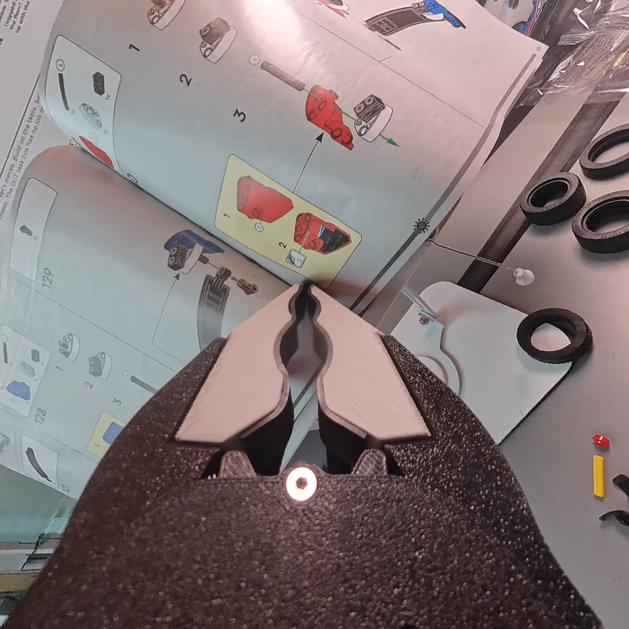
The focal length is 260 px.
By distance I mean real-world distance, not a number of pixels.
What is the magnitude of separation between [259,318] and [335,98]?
9.9 centimetres

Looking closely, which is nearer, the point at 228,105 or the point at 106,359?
the point at 228,105

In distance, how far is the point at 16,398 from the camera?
6.99 inches

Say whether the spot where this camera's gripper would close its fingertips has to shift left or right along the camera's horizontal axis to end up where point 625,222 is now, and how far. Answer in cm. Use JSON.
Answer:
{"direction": "right", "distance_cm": 24.7}

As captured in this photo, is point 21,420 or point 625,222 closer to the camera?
point 21,420

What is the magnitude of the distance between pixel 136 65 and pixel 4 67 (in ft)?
0.370

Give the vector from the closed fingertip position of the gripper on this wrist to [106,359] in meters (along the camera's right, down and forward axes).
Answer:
(-0.128, 0.042, 0.009)

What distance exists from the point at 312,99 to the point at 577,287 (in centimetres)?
25.1

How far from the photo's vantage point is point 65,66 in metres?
0.123

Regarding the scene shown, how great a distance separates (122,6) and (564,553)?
0.378 m

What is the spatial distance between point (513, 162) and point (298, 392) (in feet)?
1.222

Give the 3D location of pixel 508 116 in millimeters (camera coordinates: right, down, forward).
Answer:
(239, -243, 324)

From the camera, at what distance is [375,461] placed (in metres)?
0.058

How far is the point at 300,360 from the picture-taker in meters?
0.145

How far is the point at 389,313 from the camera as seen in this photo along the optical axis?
37.7 cm

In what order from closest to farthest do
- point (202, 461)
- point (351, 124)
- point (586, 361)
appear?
point (202, 461) → point (351, 124) → point (586, 361)

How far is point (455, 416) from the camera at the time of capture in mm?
69

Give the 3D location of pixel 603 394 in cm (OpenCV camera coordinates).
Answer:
(20.0, 5.5, 18.2)

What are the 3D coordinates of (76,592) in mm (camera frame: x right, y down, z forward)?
(-36, 42, 39)

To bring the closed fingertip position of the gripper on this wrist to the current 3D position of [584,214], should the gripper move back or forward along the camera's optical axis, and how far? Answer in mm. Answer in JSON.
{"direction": "forward", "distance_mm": 62}

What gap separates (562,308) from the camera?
220 millimetres

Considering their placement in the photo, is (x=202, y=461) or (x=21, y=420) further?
(x=21, y=420)

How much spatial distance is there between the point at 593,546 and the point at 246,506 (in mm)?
238

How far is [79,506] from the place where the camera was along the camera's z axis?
2.02 inches

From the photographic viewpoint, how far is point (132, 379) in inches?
6.47

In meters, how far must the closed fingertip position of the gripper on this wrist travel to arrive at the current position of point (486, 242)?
0.256

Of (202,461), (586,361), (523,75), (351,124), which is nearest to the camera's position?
(202,461)
